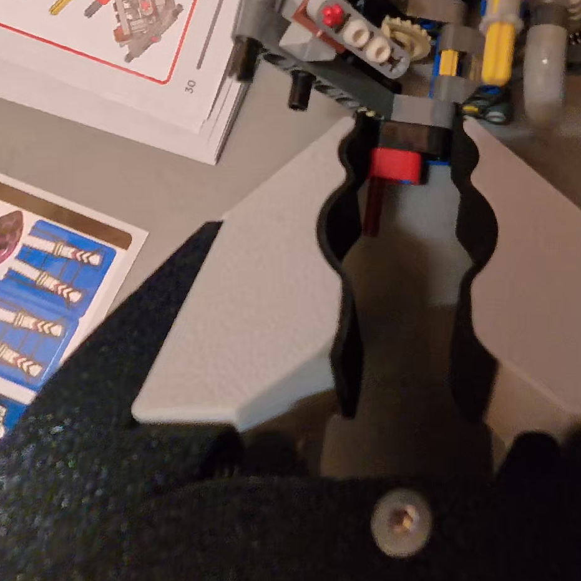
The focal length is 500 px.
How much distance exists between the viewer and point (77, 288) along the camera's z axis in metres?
0.159

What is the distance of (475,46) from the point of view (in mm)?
125

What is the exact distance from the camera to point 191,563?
5.7cm

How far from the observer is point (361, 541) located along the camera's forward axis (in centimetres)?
5.5

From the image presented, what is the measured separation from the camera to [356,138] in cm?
11.7

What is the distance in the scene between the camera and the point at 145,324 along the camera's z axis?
0.085 m

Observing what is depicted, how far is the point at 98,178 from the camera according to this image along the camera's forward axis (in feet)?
0.521

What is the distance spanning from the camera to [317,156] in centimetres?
11.1
